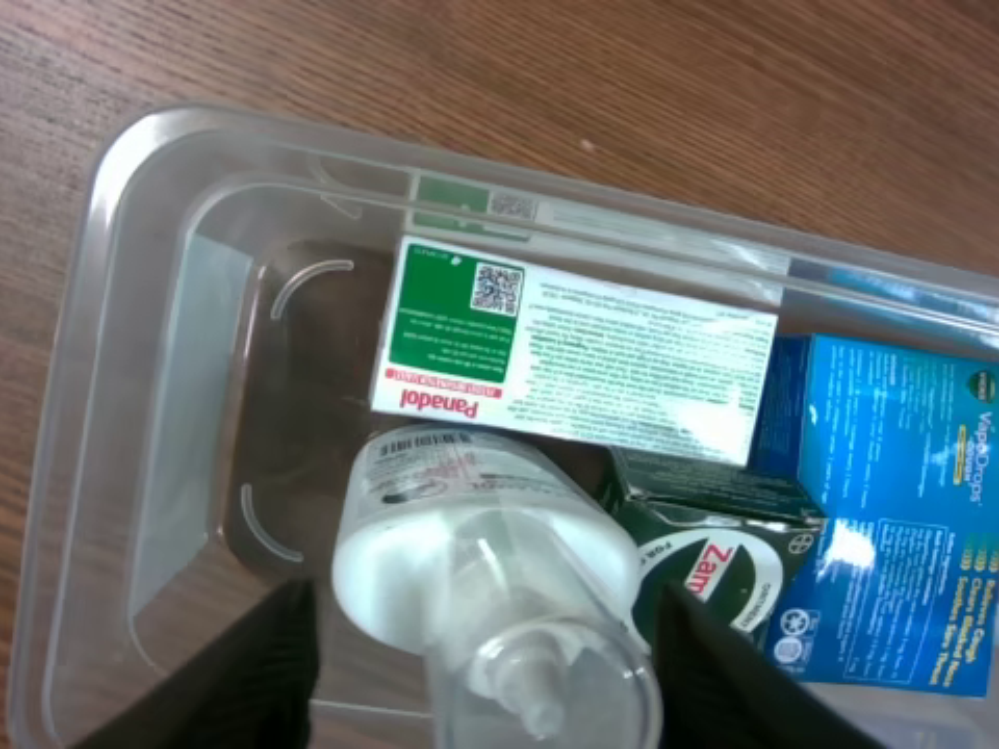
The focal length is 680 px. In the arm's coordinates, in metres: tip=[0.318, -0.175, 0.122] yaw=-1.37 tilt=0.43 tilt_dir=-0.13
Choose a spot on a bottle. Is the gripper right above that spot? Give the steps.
Bottle: pixel (483, 560)
Spot straight below the gripper: (481, 614)
Error right in the image ≈ 0.004 m
Error up in the image ≈ 0.000 m
Image right, in the arm's axes = (cos(yaw), sin(yaw)) = (cos(-1.37), sin(-1.37)) = (0.199, -0.980)
Image up, in the arm's axes = (-sin(yaw), cos(yaw)) = (0.980, 0.199)
Move = error right × image right + error up × image up = 0.004 × (0.199, -0.980) + 0.000 × (0.980, 0.199) = (0.001, -0.004) m
Goal = tip + move = (0.318, -0.175) + (0.001, -0.004) = (0.319, -0.179) m
Length of the move = √(0.001² + (-0.004)²) = 0.004 m
Lined up (within 0.02 m)? 0.004 < 0.02, so yes
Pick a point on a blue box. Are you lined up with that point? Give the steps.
Blue box: pixel (891, 427)
Spot straight below the gripper: (481, 614)
Error right in the image ≈ 0.142 m
Error up in the image ≈ 0.014 m
Image right, in the arm's axes = (cos(yaw), sin(yaw)) = (cos(-1.37), sin(-1.37)) = (0.199, -0.980)
Image up, in the arm's axes = (-sin(yaw), cos(yaw)) = (0.980, 0.199)
Move = error right × image right + error up × image up = 0.142 × (0.199, -0.980) + 0.014 × (0.980, 0.199) = (0.042, -0.136) m
Goal = tip + move = (0.318, -0.175) + (0.042, -0.136) = (0.360, -0.311) m
Length of the move = √(0.042² + (-0.136)²) = 0.142 m
Lined up (within 0.02 m)? 0.142 ≥ 0.02, so no
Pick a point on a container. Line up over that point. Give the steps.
Container: pixel (202, 267)
Spot straight below the gripper: (481, 614)
Error right in the image ≈ -0.058 m
Error up in the image ≈ 0.056 m
Image right, in the arm's axes = (cos(yaw), sin(yaw)) = (cos(-1.37), sin(-1.37)) = (0.199, -0.980)
Image up, in the arm's axes = (-sin(yaw), cos(yaw)) = (0.980, 0.199)
Move = error right × image right + error up × image up = -0.058 × (0.199, -0.980) + 0.056 × (0.980, 0.199) = (0.043, 0.068) m
Goal = tip + move = (0.318, -0.175) + (0.043, 0.068) = (0.361, -0.107) m
Length of the move = √(0.043² + 0.068²) = 0.080 m
Lined up before moving (within 0.02 m)? 0.080 ≥ 0.02, so no
